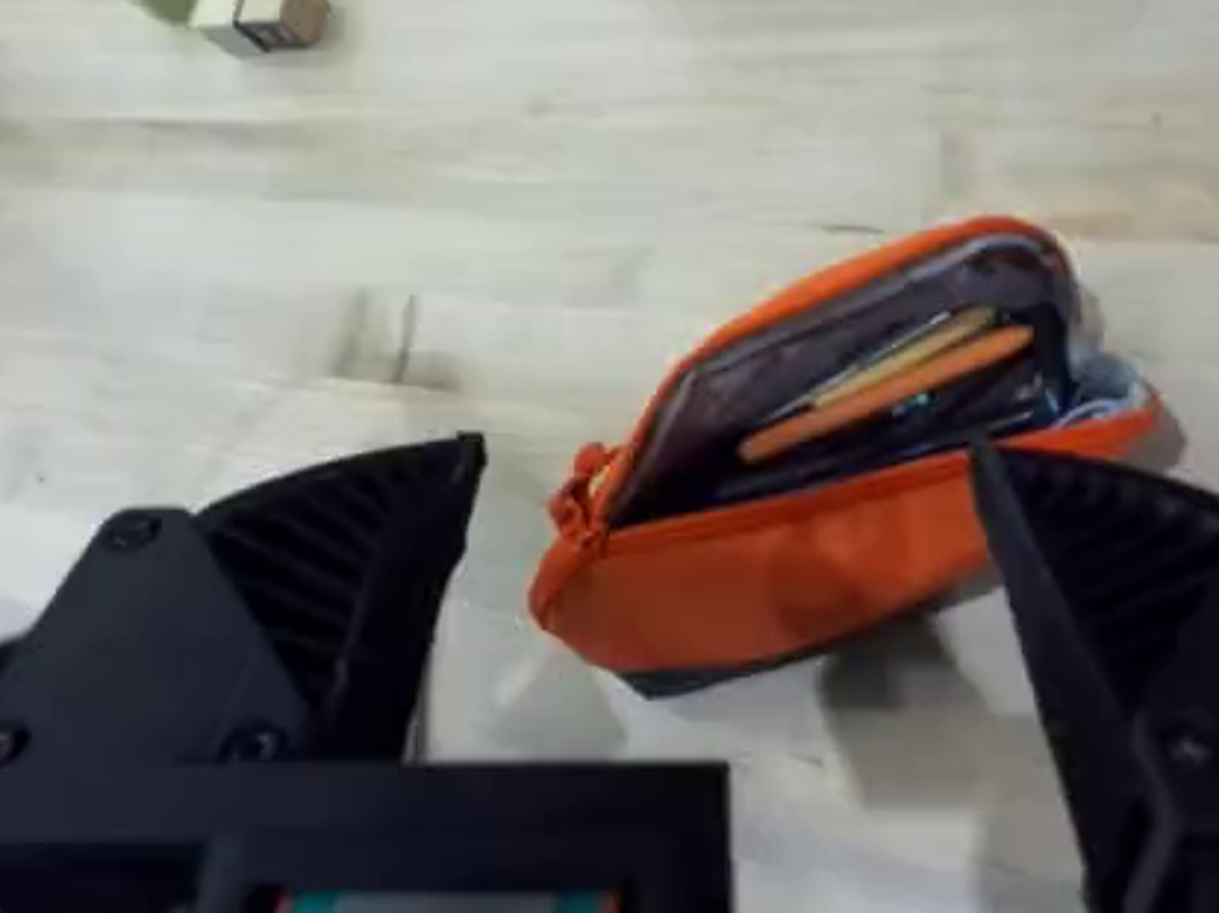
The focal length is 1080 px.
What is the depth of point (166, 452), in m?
0.56
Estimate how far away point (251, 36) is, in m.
0.60
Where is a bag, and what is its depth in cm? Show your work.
Pixel: (725, 561)
Opposite edges: (557, 634), (1079, 304)
Size in the image = √((1079 − 557)² + (634 − 304)²) = 618 px
True size ≈ 21.9 cm
Distance = focal length × true size / size in the image = 1080 × 21.9 / 618 = 38.3 cm
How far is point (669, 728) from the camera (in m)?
0.43
